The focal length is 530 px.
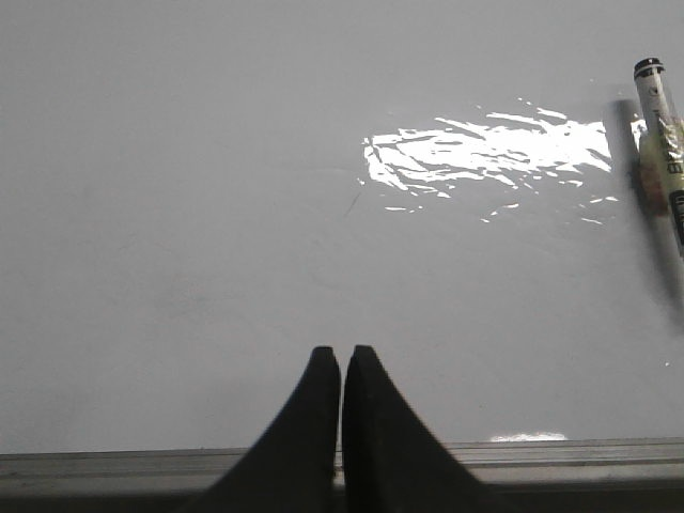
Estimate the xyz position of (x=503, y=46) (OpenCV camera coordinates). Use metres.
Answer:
(0.098, -0.115, 0.322)

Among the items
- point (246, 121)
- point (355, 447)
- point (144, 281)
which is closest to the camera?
point (355, 447)

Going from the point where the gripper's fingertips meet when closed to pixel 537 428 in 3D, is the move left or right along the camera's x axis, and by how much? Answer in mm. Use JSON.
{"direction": "right", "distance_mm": 89}

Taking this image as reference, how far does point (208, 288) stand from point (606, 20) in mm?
286

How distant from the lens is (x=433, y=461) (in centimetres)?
7.3

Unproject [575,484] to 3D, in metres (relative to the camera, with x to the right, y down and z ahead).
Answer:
(0.102, 0.109, 0.233)

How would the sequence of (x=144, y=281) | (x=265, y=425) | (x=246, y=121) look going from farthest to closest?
(x=246, y=121), (x=144, y=281), (x=265, y=425)

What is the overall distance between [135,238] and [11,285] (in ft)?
0.22

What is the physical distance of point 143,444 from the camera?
0.24 m

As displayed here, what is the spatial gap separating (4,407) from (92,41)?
0.718 ft

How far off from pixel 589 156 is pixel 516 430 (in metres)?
0.15

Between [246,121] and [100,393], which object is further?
[246,121]

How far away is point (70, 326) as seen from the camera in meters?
0.27

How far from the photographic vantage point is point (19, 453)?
244 millimetres

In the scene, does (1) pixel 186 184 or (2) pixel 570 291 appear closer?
(2) pixel 570 291

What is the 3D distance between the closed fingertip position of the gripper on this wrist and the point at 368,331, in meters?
0.15

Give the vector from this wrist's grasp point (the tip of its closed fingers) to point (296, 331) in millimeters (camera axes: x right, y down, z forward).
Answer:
(-23, 15, 146)

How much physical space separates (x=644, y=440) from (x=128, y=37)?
35.8 centimetres

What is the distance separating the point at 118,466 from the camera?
24.2cm

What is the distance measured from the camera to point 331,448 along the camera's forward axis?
7.7 centimetres

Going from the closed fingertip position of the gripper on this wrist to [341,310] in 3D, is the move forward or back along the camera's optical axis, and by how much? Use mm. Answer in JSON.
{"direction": "forward", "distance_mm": 149}

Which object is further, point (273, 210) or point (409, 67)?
point (409, 67)

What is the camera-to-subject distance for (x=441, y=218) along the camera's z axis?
28.2cm

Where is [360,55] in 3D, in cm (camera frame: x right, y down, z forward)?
(1.1, -11.0, 32.3)

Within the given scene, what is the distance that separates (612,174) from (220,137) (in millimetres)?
220

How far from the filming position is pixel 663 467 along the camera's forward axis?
0.769ft

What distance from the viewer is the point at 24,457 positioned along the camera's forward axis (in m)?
0.24
